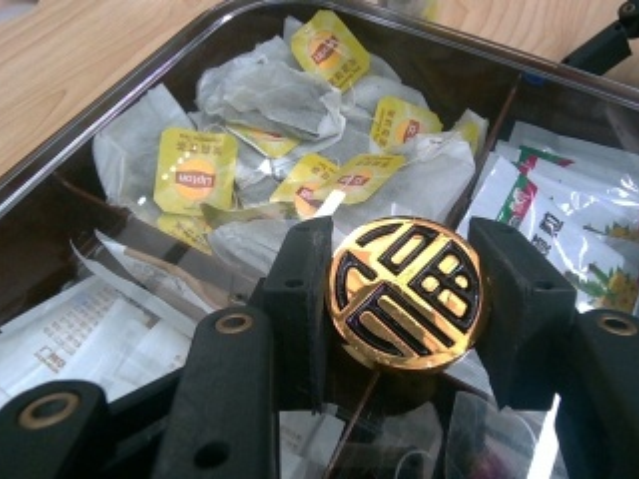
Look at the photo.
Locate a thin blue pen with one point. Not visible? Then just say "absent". absent
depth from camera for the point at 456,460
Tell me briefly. That's 0.105 meters.
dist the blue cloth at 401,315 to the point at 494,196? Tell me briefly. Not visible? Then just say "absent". absent
